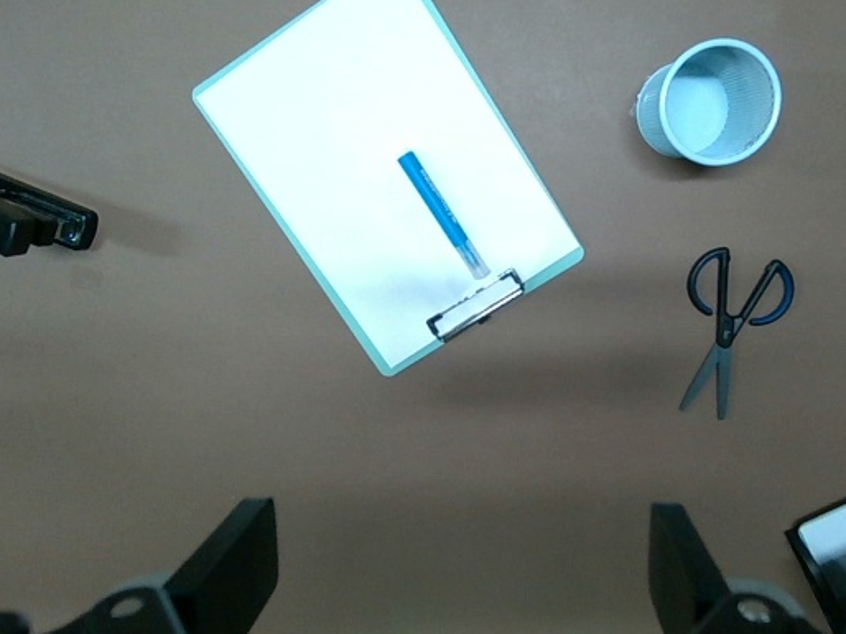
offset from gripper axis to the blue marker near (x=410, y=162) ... Left by 7 cm, then up by 12 cm.
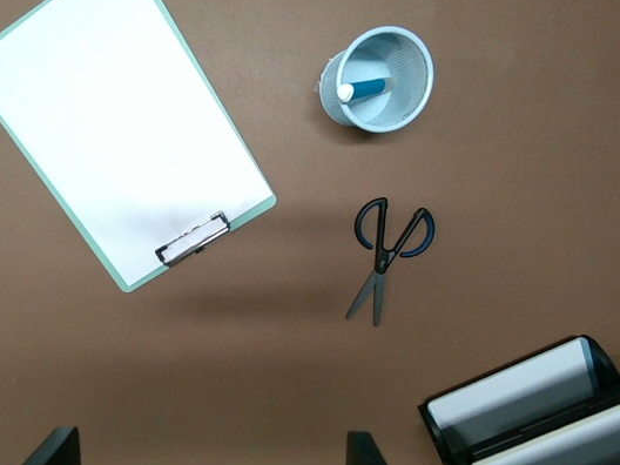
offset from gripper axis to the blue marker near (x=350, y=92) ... Right by 11 cm, then up by 20 cm.
